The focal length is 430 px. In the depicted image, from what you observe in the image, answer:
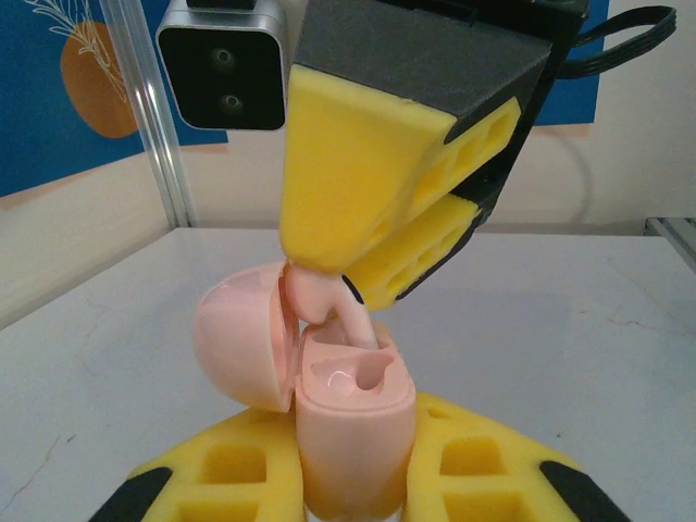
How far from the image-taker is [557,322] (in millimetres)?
373

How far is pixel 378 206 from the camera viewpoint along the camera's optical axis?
0.268ft

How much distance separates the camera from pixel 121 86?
2.160ft

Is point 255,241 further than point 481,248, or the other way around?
point 255,241

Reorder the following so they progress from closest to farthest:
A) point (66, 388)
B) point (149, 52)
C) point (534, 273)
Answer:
point (66, 388), point (534, 273), point (149, 52)

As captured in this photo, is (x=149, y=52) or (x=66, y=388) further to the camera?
(x=149, y=52)

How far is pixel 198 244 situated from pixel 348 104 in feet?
1.98

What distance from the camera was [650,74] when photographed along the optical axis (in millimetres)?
490

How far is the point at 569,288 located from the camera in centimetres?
42.0

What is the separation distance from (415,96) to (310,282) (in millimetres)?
42

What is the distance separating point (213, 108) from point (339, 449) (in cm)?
14.2

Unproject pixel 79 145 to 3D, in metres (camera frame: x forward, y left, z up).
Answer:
(0.592, 0.376, 0.161)

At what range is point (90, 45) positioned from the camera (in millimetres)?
608

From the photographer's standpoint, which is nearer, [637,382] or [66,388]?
[637,382]

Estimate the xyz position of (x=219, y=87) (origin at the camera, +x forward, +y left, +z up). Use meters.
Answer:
(0.157, 0.048, 0.064)

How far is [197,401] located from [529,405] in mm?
246

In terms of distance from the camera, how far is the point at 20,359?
413 millimetres

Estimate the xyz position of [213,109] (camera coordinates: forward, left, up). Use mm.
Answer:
(164, 52, 58)

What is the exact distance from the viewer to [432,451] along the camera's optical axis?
6.5cm

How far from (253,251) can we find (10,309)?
29.6 centimetres

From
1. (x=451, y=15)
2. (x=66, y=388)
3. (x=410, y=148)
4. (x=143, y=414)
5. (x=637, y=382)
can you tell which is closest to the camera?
(x=410, y=148)

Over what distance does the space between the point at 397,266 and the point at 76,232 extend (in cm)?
61.5

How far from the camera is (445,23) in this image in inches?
3.72
